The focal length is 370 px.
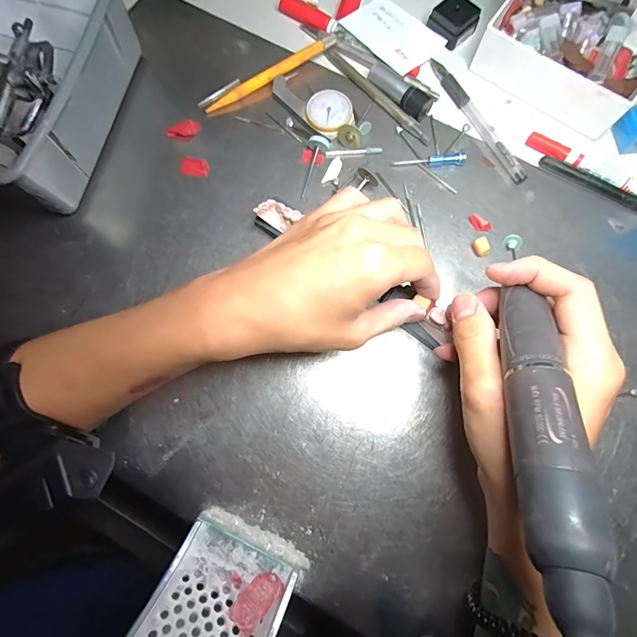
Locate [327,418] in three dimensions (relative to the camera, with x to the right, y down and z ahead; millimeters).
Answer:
(7, 70, 261)

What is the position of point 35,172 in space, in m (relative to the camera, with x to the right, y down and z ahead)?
(-0.186, -0.096, 0.246)

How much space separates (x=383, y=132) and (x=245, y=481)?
291 mm

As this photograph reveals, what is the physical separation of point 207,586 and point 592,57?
0.476 metres

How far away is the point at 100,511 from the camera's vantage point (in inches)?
13.07

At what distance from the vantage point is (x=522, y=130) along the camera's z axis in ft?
1.036

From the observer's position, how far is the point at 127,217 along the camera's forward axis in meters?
0.304

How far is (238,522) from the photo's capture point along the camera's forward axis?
0.251 meters

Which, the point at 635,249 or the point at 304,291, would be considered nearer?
the point at 304,291

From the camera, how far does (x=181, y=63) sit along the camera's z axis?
32.7 cm

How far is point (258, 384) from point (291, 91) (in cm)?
25.2

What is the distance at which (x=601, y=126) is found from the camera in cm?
29.5

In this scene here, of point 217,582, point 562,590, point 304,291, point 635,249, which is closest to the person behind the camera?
point 562,590

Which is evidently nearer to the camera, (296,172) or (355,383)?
(355,383)

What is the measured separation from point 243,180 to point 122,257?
11.3 cm

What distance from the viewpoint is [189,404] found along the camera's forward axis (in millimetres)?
265

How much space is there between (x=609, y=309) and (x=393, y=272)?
20.0 centimetres

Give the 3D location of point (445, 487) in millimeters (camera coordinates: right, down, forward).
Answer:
(85, 114, 252)

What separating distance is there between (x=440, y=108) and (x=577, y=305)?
22.7cm

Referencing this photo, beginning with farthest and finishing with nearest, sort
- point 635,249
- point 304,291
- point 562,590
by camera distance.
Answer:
point 635,249 → point 304,291 → point 562,590

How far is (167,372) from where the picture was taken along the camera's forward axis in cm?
20.2

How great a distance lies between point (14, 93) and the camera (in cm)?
25.1

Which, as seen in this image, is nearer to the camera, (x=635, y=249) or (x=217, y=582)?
(x=217, y=582)
